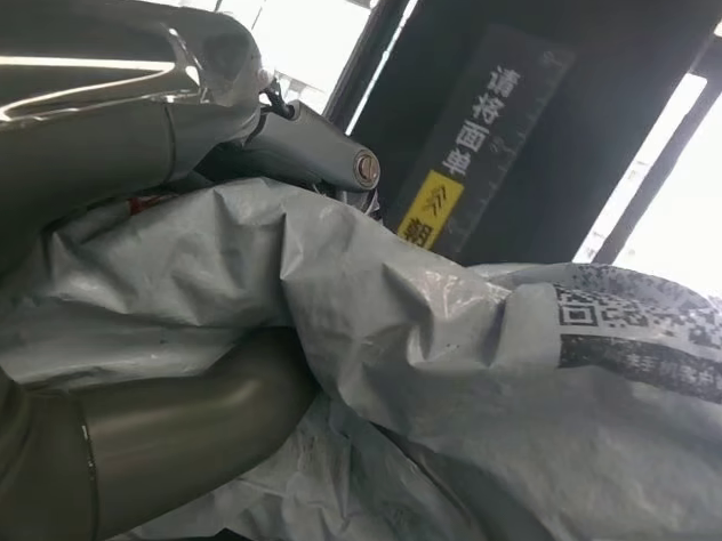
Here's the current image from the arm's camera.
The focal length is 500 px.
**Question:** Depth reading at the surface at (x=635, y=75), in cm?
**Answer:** 24.8

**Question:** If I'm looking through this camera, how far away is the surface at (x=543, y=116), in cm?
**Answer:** 26.1

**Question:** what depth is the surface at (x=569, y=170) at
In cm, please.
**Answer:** 25.5

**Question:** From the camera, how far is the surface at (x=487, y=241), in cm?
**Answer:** 26.6

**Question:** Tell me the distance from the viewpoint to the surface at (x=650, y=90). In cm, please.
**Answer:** 24.5

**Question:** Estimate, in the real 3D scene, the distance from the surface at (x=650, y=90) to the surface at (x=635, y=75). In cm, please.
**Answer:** 1.0

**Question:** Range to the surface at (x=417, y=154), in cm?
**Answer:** 28.4

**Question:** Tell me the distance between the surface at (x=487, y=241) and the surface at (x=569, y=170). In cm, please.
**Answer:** 5.3

